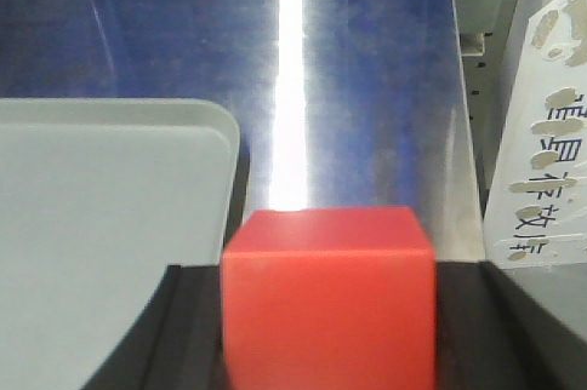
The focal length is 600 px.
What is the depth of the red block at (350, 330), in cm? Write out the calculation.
Real span ≈ 3.3 cm
Endpoints: (223, 330), (434, 330)
Apparent span = 434 - 223 = 211 px
Depth = focal length · real span / apparent span = 600 · 3.3 / 211 = 9.4 cm
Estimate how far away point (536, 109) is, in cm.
83.2
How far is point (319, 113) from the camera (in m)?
0.384
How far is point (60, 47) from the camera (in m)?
0.438
